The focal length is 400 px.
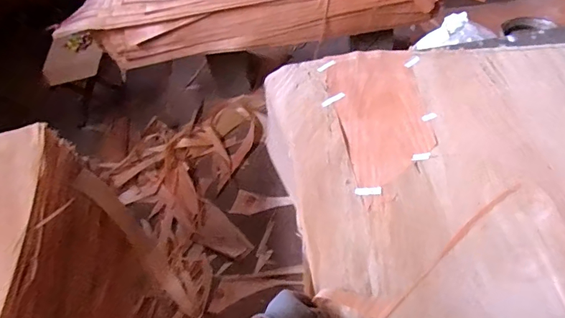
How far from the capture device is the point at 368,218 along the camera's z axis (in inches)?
27.85

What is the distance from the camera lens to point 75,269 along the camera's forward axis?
3.076ft

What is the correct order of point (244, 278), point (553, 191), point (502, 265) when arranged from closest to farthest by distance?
point (502, 265)
point (553, 191)
point (244, 278)

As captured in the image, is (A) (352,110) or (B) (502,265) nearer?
(B) (502,265)

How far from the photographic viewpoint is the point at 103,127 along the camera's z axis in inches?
88.94

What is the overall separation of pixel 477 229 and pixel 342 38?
4.296 feet

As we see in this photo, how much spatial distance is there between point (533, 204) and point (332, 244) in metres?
0.359

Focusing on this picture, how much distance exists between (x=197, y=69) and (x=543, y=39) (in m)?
1.767

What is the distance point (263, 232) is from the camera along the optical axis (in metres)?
1.588

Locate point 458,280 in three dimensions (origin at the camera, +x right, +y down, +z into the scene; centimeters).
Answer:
(27.2, 18.7, 61.2)

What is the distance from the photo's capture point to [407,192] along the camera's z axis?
72.4 cm

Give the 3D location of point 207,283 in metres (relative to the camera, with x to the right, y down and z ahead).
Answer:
(-0.261, 0.436, 1.505)

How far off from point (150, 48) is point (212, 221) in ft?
2.414

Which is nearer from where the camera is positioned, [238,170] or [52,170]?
[52,170]

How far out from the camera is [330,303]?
0.638 m

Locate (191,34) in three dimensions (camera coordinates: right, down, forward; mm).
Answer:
(-365, -506, 1654)

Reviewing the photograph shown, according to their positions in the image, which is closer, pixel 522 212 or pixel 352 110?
pixel 522 212

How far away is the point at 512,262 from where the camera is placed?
612 millimetres

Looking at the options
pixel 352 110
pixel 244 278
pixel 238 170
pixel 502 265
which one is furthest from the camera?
pixel 238 170

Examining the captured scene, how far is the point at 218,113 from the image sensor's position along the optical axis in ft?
6.560

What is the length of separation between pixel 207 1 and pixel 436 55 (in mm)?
1006

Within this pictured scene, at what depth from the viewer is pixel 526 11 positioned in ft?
6.592

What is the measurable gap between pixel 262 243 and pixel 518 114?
1.042m
